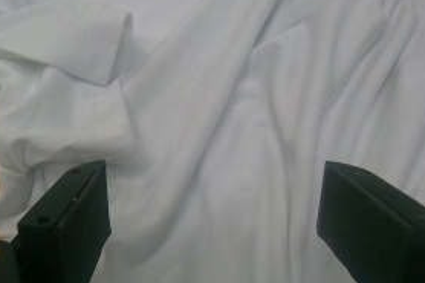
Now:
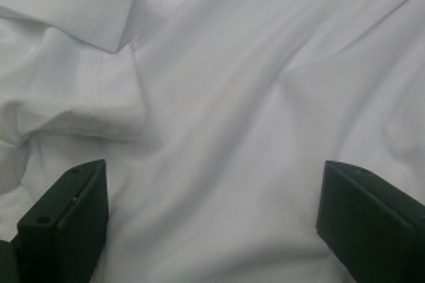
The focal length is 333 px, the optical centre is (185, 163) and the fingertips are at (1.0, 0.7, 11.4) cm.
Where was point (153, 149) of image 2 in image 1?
[143, 170]
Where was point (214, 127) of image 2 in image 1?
[196, 150]
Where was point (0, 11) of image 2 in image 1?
[3, 54]
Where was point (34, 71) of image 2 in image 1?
[36, 106]
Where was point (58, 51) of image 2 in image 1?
[57, 88]
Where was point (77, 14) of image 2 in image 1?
[71, 55]
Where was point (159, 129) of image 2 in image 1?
[148, 153]
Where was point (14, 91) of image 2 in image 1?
[20, 125]
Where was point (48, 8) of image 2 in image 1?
[45, 50]
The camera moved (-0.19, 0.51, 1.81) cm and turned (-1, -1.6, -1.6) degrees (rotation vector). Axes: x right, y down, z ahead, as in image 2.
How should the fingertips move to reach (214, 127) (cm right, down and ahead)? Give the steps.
In image 1: (196, 150)
Lens distortion: small
With the camera's turn undone = (196, 150) rotated by (1, 1.6, 1.6) degrees = (206, 145)
Parallax in y = 145 - 127 = 18 px
Pixels from centre = 145 - 163 = -18 px
Depth = (focal length × move down - pixels from centre × move ahead) / parallax = (333 × 0.51 - (-18) × 1.81) / 18 = (169.83 - (-32.58)) / 18 = 202.41 / 18 = 11.2 cm
Right of the camera = (x - centre x) × depth / focal length = (214 - 185) × 11.2 / 333 = 1.0 cm
Down from the camera = (y - centre y) × depth / focal length = (127 - 163) × 11.2 / 333 = -1.2 cm
Offset = (right, down, depth) - fingertips = (1.0, -1.2, 11.2) - (1.0, 0.7, 11.4) = (0.0, -1.9, -0.2) cm
Between the fingers? no
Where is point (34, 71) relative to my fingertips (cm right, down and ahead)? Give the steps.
In image 1: (36, 106)
Lens distortion: small
With the camera's turn undone = (36, 106) rotated by (1, 1.6, 1.6) degrees = (48, 97)
Parallax in y = 97 - 71 = 26 px
Pixels from centre = 97 - 163 = -66 px
Depth = (focal length × move down - pixels from centre × move ahead) / parallax = (333 × 0.51 - (-66) × 1.81) / 26 = (169.83 - (-119.46)) / 26 = 289.29 / 26 = 11.1 cm
Right of the camera = (x - centre x) × depth / focal length = (34 - 185) × 11.1 / 333 = -5.0 cm
Down from the camera = (y - centre y) × depth / focal length = (71 - 163) × 11.1 / 333 = -3.1 cm
Offset = (right, down, depth) - fingertips = (-5.0, -3.1, 11.1) - (1.0, 0.7, 11.4) = (-6.0, -3.8, -0.3) cm
Between the fingers? no
